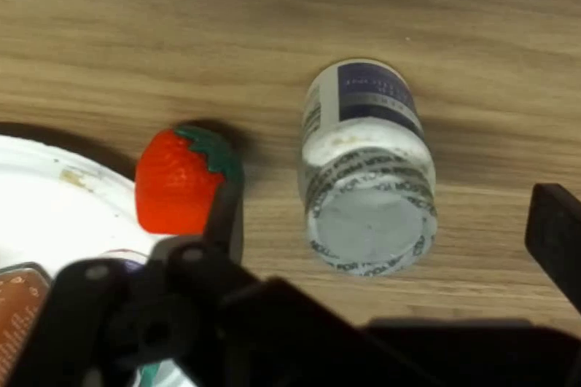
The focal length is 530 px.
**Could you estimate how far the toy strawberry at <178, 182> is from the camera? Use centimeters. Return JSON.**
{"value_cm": 21}

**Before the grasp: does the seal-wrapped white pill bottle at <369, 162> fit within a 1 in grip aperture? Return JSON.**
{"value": false}

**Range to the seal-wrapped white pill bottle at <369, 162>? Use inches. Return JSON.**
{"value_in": 6}

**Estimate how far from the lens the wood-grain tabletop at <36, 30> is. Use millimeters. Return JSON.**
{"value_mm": 228}

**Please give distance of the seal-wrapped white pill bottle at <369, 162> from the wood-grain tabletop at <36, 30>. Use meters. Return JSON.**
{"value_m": 0.16}

